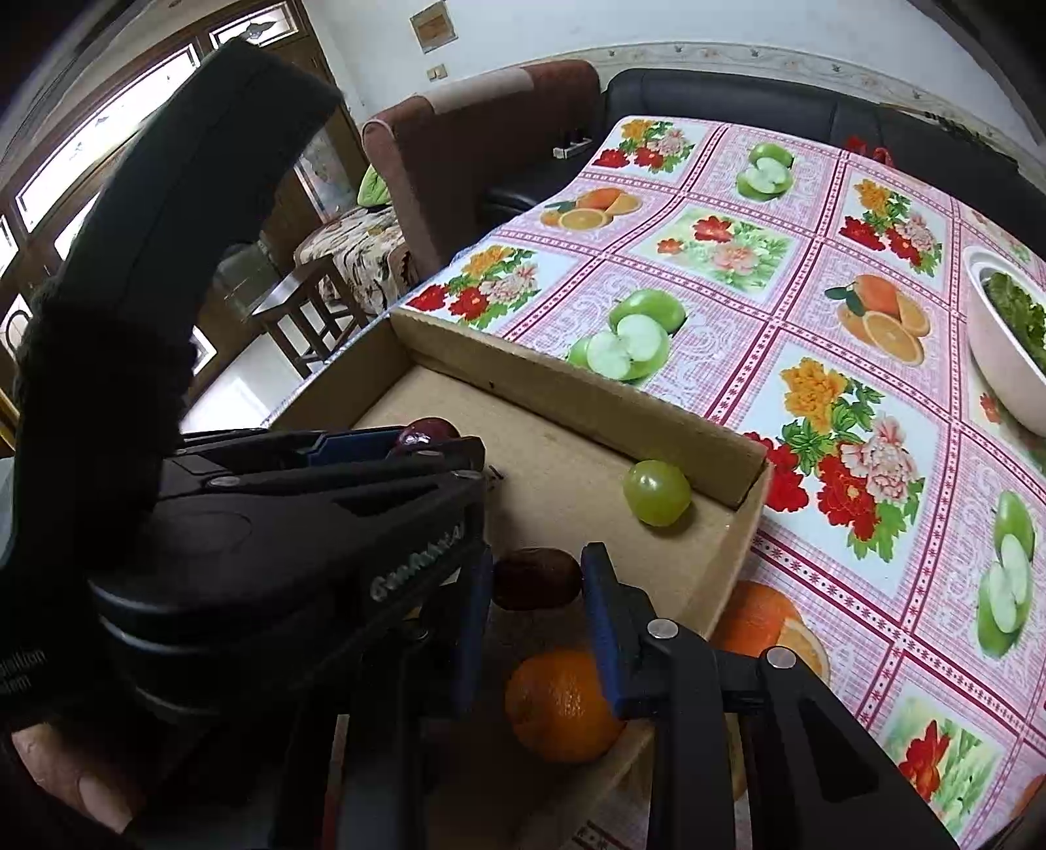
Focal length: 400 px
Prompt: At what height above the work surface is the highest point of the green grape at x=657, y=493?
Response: 0.022 m

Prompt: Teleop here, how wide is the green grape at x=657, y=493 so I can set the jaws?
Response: 0.025 m

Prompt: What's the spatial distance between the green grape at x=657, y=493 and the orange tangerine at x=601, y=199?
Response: 0.295 m

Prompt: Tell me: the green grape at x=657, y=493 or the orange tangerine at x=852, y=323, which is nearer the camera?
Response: the green grape

